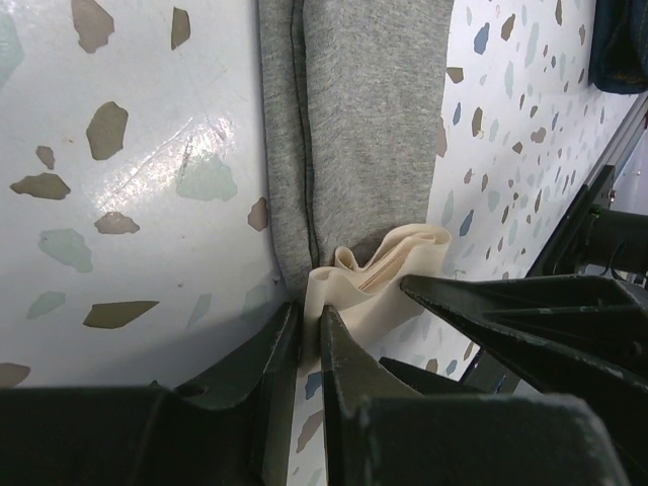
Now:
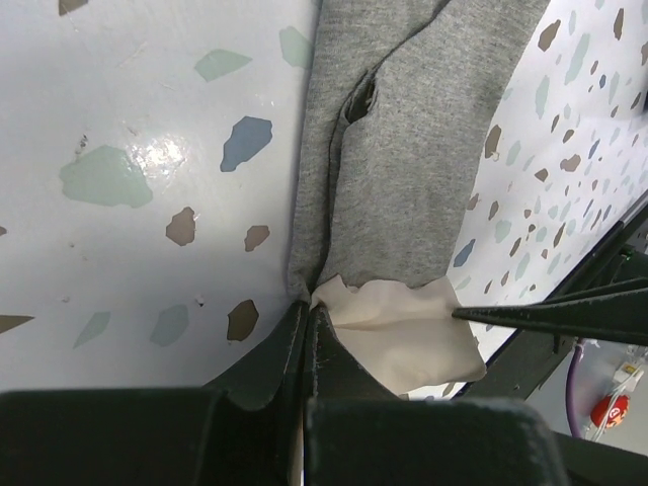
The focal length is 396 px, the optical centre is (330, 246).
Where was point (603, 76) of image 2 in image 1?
[553, 57]
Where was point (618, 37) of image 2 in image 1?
[559, 23]
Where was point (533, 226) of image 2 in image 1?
[516, 194]
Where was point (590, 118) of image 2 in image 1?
[548, 95]
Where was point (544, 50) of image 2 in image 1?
[506, 39]
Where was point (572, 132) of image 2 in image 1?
[536, 107]
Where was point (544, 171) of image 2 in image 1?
[519, 144]
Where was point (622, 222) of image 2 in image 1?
[586, 185]
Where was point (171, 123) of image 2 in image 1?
[247, 127]
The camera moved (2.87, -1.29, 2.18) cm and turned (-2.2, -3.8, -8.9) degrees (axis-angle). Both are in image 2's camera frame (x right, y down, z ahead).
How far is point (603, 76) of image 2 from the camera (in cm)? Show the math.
Match in image 1: (553, 57)
Lens distortion: small
Without the rotation = (553, 57) rotated by (2.2, 3.8, 8.9) degrees = (623, 71)
Shift in x = 623 - 603 = 20 px
Pixels from centre = 623 - 330 = 293 px
Depth = (focal length * move right - pixels from centre * move ahead) / shift = (396 * 2.87 - 293 * 2.18) / 20 = (1136.52 - 638.74) / 20 = 497.78 / 20 = 24.9 cm
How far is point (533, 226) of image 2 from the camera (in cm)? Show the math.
Match in image 1: (516, 194)
Lens distortion: small
Without the rotation = (516, 194) rotated by (2.2, 3.8, 8.9) degrees = (557, 209)
Shift in x = 557 - 533 = 24 px
Pixels from centre = 557 - 330 = 227 px
Depth = (focal length * move right - pixels from centre * move ahead) / shift = (396 * 2.87 - 227 * 2.18) / 24 = (1136.52 - 494.86) / 24 = 641.66 / 24 = 26.7 cm
